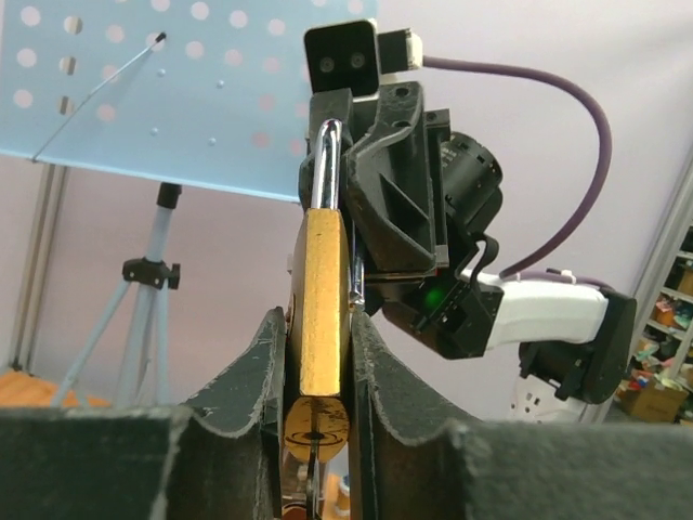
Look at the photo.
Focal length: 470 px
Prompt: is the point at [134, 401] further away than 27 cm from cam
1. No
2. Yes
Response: 2

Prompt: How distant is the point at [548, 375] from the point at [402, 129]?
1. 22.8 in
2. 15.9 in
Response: 2

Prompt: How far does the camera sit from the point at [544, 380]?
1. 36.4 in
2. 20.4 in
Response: 2

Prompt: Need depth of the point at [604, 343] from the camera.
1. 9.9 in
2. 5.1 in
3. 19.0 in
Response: 3

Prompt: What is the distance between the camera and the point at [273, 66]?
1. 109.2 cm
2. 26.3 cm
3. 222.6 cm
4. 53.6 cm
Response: 4

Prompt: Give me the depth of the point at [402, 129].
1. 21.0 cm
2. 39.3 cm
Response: 1

